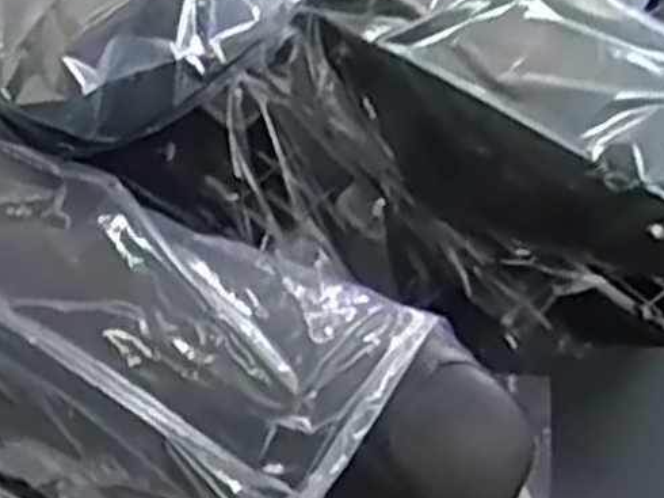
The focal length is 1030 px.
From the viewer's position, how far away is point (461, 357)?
0.533 m

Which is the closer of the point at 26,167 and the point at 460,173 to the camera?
the point at 26,167

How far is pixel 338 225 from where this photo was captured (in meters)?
0.740

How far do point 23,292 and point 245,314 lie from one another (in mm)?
146

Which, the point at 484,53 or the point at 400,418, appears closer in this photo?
the point at 400,418

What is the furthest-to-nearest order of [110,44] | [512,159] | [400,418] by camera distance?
[512,159] → [110,44] → [400,418]

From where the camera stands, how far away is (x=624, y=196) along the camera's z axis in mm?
658

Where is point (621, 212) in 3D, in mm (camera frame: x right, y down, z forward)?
(183, -23, 667)

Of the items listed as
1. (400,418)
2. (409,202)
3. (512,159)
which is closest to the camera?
(400,418)

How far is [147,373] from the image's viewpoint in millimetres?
522

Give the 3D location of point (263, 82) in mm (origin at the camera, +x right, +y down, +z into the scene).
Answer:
(-52, -126, 788)

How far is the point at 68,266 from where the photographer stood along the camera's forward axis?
591 mm

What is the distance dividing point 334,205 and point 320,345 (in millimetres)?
242

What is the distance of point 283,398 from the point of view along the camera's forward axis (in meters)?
0.498

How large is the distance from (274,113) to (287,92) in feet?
0.113

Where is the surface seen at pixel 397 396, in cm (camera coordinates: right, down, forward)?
(3.1, 7.1, 49.3)

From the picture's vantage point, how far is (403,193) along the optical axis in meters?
0.783

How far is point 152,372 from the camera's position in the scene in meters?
0.523

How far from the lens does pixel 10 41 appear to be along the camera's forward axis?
0.673 m

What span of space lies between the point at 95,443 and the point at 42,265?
0.132 m

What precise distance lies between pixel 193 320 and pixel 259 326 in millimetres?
36

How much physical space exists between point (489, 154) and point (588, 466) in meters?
0.300

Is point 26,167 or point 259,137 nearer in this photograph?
point 26,167
